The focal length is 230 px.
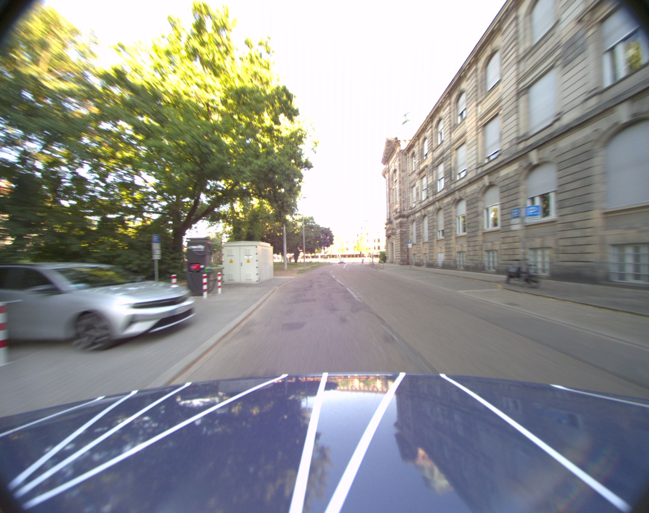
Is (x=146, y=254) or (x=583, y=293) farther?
(x=146, y=254)

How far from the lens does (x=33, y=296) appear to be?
361 centimetres

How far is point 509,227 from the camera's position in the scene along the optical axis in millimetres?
13366

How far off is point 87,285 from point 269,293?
6.08 m

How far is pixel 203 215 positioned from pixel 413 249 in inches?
961

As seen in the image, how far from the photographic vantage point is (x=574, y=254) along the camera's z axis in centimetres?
979

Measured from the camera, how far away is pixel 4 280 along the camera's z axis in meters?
3.85

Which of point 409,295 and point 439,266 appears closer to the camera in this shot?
point 409,295

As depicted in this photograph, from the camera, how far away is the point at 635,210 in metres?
8.01

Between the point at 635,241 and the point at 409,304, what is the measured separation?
26.8 ft

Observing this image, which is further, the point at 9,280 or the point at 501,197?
the point at 501,197

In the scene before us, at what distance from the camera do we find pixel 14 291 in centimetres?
402

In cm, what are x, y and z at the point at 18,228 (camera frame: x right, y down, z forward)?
(-924, -91, 685)

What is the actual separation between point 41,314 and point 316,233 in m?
45.3

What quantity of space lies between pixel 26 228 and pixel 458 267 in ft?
77.8

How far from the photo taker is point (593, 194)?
9.08 metres

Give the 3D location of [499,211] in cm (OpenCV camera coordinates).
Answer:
(1112, -307, 1461)

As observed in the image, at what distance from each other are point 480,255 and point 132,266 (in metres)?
21.6

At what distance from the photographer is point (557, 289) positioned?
958cm

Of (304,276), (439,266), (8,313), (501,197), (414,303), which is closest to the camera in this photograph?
(8,313)

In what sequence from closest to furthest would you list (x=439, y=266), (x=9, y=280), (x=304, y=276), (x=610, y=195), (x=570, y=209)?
(x=9, y=280)
(x=610, y=195)
(x=570, y=209)
(x=304, y=276)
(x=439, y=266)

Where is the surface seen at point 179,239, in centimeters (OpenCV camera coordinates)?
(-914, -124, 1420)

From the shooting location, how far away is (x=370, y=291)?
1102 centimetres
